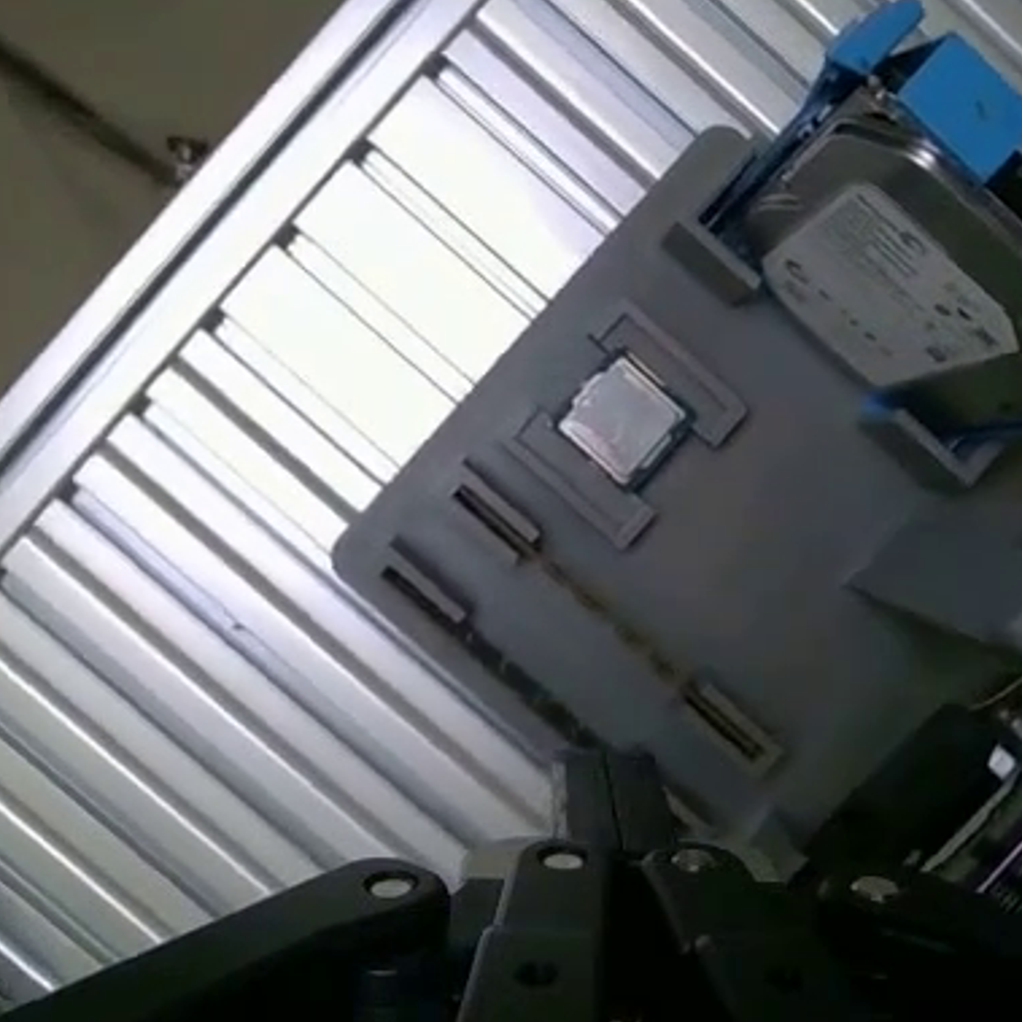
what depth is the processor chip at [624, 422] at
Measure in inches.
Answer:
I'd estimate 14 inches.
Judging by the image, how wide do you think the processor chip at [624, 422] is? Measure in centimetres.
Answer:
I'd put it at 4 centimetres.
